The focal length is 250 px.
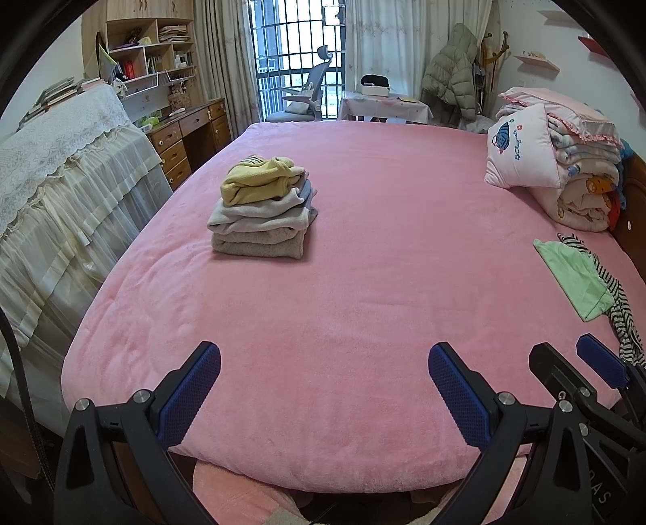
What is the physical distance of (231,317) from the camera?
1.459 feet

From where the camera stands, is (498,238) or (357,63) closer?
(498,238)

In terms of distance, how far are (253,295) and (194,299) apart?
0.13m

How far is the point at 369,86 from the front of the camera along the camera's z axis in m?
1.61

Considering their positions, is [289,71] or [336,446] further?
[289,71]

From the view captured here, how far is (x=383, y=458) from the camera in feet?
0.90

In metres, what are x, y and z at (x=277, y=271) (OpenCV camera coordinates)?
(-0.094, -0.004, 0.529)

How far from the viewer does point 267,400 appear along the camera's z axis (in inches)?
13.31

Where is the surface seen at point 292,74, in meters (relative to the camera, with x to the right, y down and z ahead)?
(-0.299, -2.090, 1.979)

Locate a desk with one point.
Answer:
(185,137)

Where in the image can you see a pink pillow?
(525, 149)

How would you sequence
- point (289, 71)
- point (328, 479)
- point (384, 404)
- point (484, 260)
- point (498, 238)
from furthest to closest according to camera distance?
1. point (289, 71)
2. point (498, 238)
3. point (484, 260)
4. point (384, 404)
5. point (328, 479)

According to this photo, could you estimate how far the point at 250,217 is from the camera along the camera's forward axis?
0.51m

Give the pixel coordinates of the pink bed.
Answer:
[363,282]

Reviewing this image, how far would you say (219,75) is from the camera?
171.9 centimetres

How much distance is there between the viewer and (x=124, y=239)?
0.97 m

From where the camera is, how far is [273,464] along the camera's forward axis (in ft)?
0.90

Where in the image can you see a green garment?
(573, 274)

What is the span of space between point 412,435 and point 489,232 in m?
0.62

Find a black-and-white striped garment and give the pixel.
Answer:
(617, 299)

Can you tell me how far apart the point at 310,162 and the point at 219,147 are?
1634mm

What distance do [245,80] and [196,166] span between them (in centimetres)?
101.3
